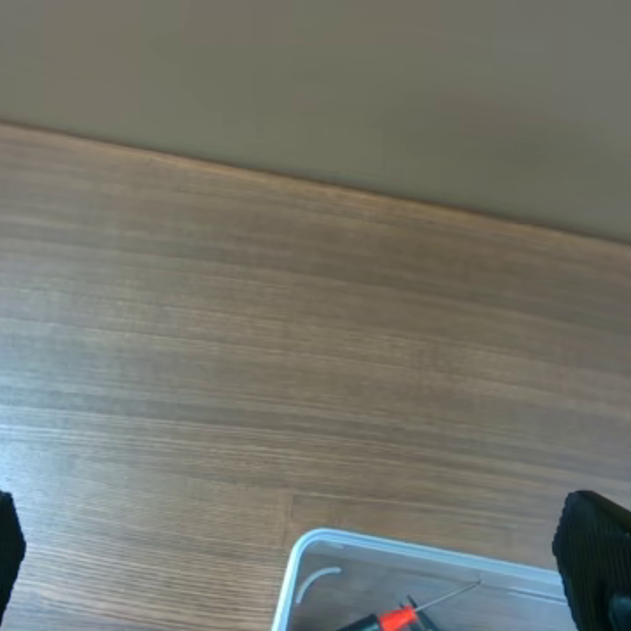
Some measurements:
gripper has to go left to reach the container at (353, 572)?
No.
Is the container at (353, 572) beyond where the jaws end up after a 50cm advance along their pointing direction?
No.
